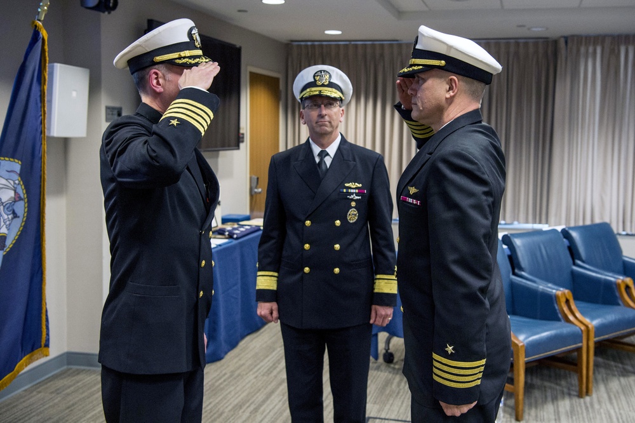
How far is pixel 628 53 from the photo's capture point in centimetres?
605

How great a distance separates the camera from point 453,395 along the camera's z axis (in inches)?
59.5

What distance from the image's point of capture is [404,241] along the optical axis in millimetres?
1673

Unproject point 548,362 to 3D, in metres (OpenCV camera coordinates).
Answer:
(1.52, 0.99, 4.11)

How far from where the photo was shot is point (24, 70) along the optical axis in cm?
289

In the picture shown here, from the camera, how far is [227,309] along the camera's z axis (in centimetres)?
438

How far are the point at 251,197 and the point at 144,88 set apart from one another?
453 centimetres

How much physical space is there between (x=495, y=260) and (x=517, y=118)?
5.12m

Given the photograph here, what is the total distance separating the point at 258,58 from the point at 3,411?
3945 millimetres

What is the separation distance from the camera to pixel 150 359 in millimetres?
1648

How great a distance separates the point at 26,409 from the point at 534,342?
9.30 ft

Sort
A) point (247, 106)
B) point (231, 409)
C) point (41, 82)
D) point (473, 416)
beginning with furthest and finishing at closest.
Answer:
point (247, 106) → point (231, 409) → point (41, 82) → point (473, 416)

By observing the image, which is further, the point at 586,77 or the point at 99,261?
the point at 586,77

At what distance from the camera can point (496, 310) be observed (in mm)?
1645

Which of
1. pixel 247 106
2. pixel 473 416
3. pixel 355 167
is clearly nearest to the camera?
pixel 473 416

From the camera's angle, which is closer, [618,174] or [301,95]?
[301,95]

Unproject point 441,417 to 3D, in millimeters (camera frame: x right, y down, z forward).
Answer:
(316, 525, 1593)

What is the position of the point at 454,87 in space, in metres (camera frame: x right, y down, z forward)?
(0.35, -0.32, 1.61)

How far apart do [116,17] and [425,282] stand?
10.2ft

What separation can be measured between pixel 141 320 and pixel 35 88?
1.77 meters

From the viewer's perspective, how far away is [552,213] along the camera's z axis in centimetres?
630

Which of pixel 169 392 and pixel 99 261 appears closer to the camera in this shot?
pixel 169 392

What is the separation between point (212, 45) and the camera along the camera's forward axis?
4.88 metres
